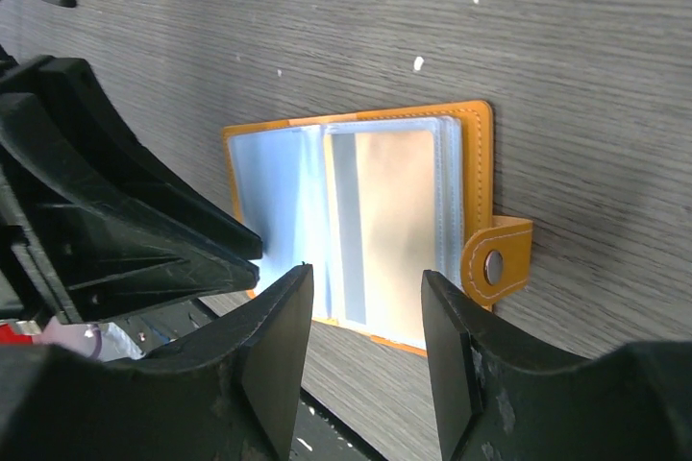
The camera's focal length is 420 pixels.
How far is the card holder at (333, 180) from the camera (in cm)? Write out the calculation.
Physical span: about 10.2 cm
Edges: (370, 111), (394, 345)
Apparent span = sqrt((394 - 370)^2 + (345 - 111)^2) = 235 px
Distance = focal length * physical span / apparent span = 420 * 10.2 / 235 = 18.2 cm
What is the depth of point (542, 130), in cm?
13.6
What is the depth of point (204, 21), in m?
0.235
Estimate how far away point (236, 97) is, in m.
0.231
